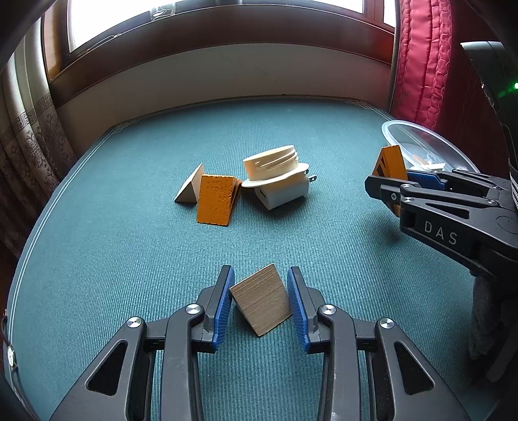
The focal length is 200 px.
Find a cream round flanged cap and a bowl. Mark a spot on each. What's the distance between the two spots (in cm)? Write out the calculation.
Cream round flanged cap: pixel (275, 168), depth ≈ 16.2 cm
Bowl: pixel (392, 128), depth ≈ 26.6 cm
Gap in the image plane ≈ 25.0 cm
Depth gap = 26.6 - 16.2 = 10.4 cm
Total distance = √(gap in the image plane² + depth gap²) = √(25.0² + 10.4²) = 27.1 cm
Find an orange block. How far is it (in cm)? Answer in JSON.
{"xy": [390, 165], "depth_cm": 12.8}
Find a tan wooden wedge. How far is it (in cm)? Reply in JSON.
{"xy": [261, 300], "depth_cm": 10.8}
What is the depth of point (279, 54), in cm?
37.1
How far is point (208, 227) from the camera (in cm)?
16.8
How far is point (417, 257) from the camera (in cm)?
13.7
